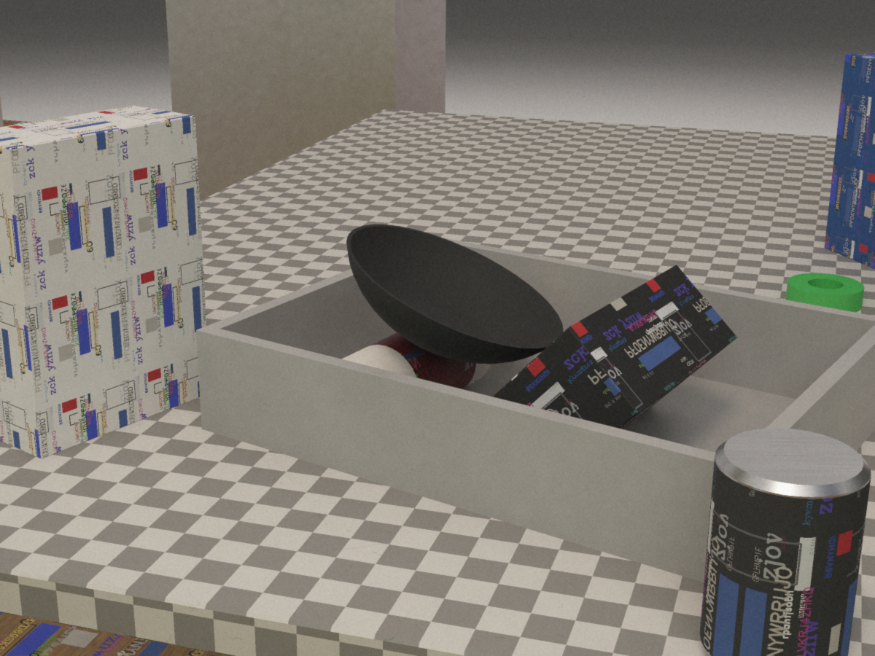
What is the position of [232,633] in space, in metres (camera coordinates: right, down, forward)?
(-0.112, 0.166, 0.711)

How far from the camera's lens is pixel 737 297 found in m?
0.991

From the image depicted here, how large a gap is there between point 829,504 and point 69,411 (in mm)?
521

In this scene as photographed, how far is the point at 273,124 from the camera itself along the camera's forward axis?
244.8cm

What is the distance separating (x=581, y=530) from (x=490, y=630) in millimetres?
110

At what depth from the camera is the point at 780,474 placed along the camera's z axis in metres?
0.618

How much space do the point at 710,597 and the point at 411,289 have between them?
0.391 meters

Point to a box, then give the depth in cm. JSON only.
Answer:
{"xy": [98, 274], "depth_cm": 88.9}

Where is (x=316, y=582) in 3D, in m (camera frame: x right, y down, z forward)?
(-0.068, 0.143, 0.735)

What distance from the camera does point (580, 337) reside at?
0.799 meters

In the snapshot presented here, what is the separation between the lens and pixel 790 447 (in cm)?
64.6

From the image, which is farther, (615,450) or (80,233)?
(80,233)

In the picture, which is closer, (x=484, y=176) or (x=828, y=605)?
(x=828, y=605)

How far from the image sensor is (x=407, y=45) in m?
2.394

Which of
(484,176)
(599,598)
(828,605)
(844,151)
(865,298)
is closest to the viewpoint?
(828,605)

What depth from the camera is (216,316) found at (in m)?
1.168

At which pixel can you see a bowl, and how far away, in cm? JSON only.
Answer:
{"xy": [449, 296], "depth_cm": 98.6}

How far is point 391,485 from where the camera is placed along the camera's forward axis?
2.781 ft

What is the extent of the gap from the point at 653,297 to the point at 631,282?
0.158 meters
